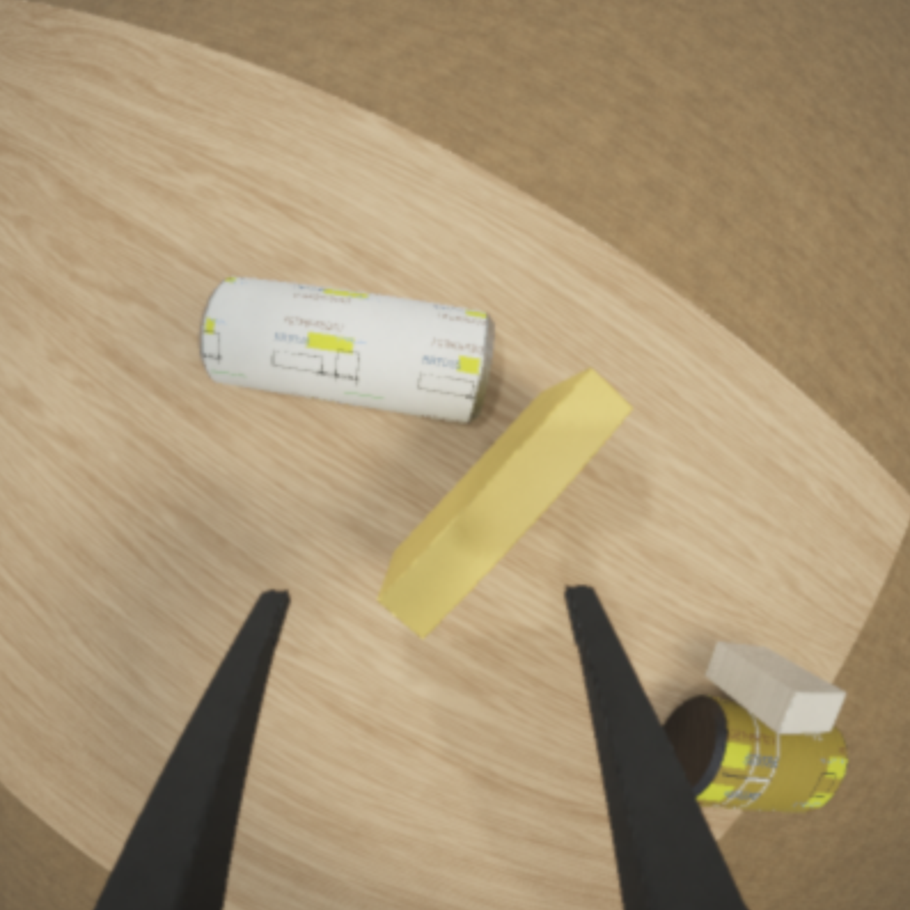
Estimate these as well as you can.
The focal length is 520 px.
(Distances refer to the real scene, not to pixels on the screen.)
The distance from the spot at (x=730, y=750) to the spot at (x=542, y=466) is 19.1cm.
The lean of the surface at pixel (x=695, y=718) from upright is 0 degrees.
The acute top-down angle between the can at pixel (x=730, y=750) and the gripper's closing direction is 25 degrees.
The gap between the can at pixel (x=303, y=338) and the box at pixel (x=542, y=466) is 1.6cm.
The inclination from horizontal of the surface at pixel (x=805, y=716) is 0 degrees.
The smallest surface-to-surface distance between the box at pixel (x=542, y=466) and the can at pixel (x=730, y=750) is 16.3cm.
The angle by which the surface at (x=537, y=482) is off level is 0 degrees.
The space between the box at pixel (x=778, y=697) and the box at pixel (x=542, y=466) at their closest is 16.3cm.
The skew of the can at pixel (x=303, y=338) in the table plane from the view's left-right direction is 9 degrees.
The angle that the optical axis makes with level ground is 87 degrees.
